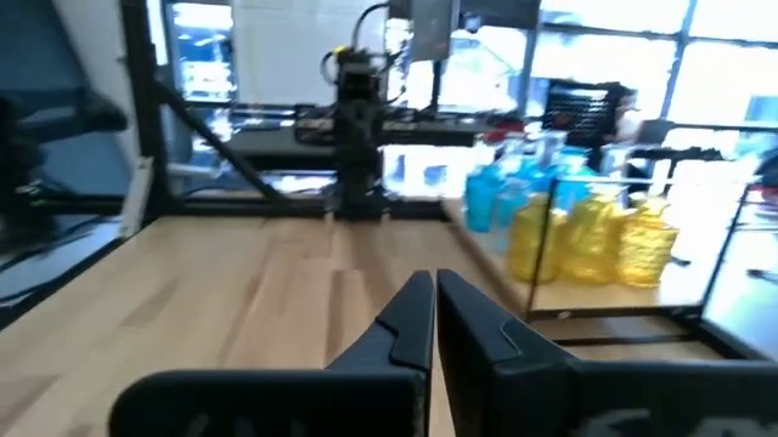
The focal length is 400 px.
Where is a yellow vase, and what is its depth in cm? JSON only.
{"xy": [649, 236], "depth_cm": 43.9}
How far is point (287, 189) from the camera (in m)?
0.880
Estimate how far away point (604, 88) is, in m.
2.463
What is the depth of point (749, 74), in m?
3.879
